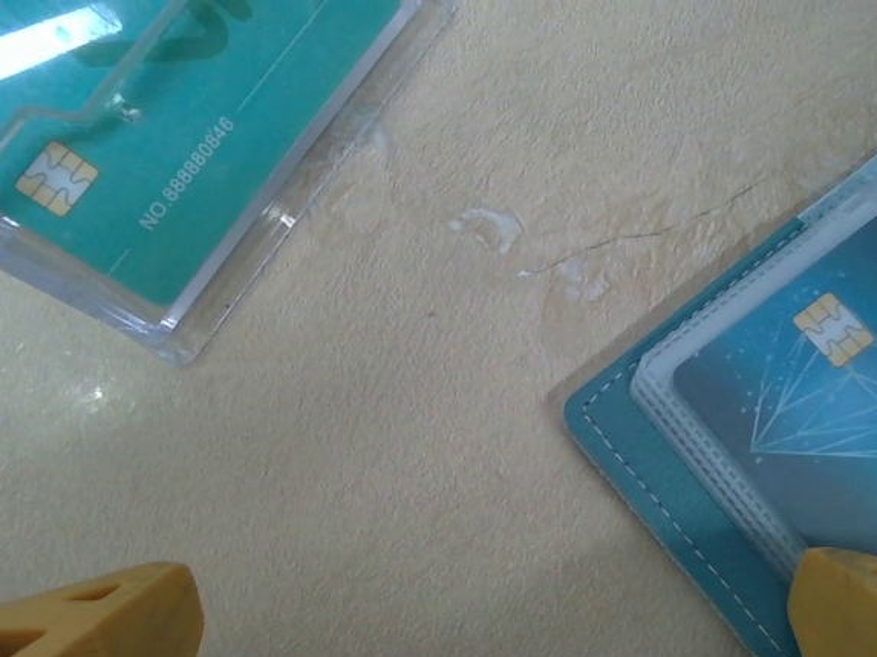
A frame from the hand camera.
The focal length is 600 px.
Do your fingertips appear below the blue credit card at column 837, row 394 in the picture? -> yep
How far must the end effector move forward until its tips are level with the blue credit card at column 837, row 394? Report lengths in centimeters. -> 1.8 centimeters
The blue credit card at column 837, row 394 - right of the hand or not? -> yep
